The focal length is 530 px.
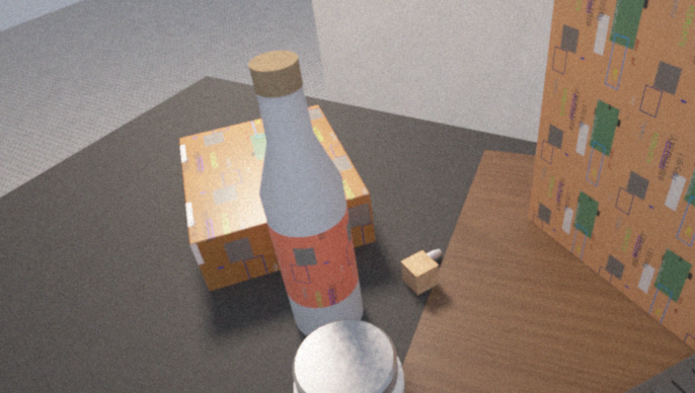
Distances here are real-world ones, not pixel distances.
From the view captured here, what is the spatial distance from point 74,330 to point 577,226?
18.02 inches

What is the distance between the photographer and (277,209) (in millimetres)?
358

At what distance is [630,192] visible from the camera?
38.7cm

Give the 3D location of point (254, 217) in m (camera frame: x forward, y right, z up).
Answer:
(0.482, -0.084, -0.019)

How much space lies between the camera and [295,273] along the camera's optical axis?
395mm

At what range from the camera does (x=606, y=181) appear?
0.406 m

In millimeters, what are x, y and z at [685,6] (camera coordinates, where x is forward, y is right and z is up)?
(301, 197, 111)

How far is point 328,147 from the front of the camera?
562 mm

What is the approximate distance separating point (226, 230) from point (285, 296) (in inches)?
3.13

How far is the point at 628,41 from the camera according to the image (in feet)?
1.130

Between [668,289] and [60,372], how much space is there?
1.607 ft

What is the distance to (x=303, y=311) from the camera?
422 millimetres

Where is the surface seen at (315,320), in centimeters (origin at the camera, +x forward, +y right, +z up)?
(42.4, -2.6, -10.0)

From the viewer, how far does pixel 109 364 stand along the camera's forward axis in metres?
0.447

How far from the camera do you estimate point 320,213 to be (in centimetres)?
36.0
